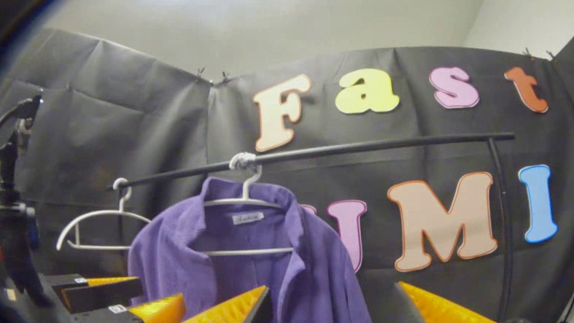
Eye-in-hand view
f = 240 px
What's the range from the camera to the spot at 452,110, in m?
0.662

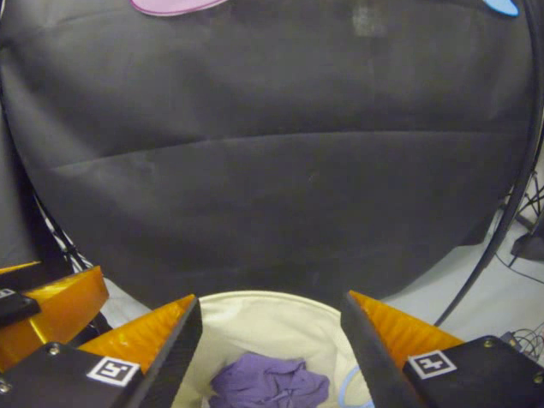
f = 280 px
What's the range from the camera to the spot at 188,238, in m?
0.569

